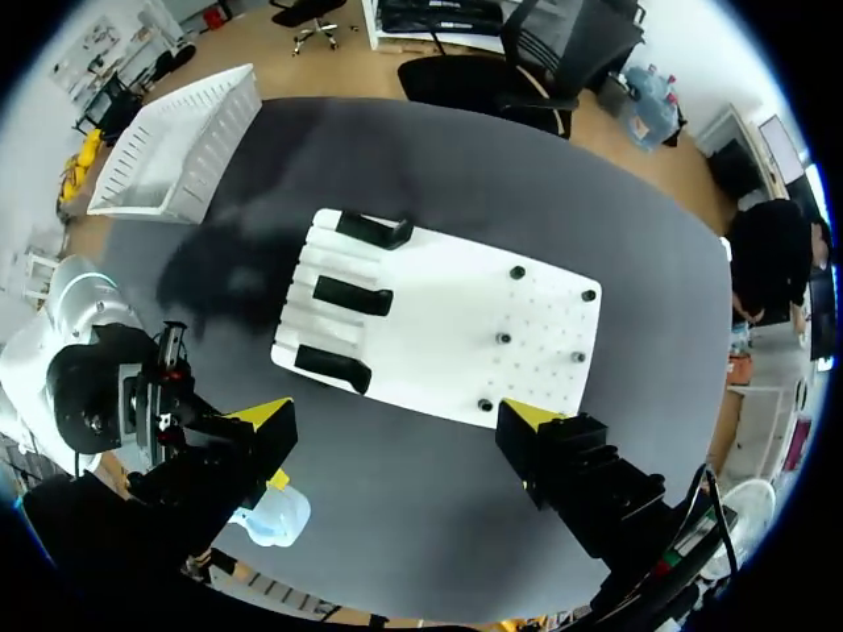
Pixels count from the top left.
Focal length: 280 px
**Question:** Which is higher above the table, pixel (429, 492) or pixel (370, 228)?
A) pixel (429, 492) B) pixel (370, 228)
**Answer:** B

